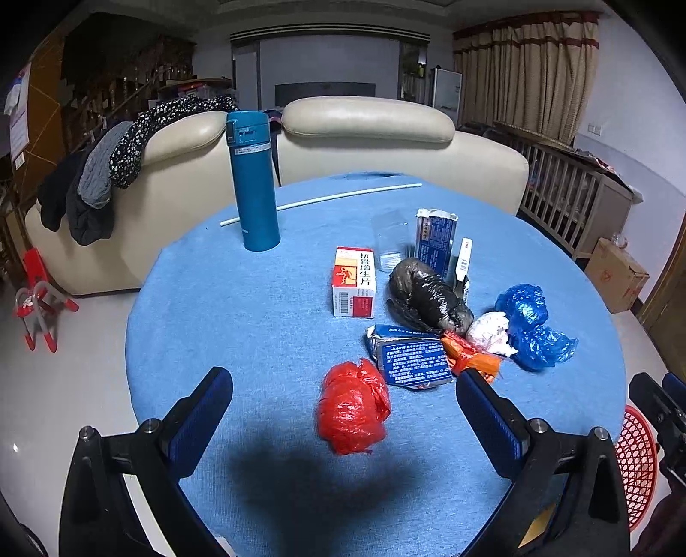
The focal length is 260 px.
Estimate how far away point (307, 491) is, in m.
0.164
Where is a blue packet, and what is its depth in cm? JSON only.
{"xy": [410, 358], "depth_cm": 23.8}
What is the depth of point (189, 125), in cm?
59.6
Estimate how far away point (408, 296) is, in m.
0.304
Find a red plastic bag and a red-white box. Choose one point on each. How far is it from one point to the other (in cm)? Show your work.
Red plastic bag: at (353, 411), depth ≈ 18.0 cm
Red-white box: at (353, 281), depth ≈ 28.8 cm
Offset in the image plane ≈ 10.0 cm
Depth offset = 28.8 - 18.0 = 10.8 cm
Total distance = √(offset in the image plane² + depth offset²) = √(10.0² + 10.8²) = 14.7 cm
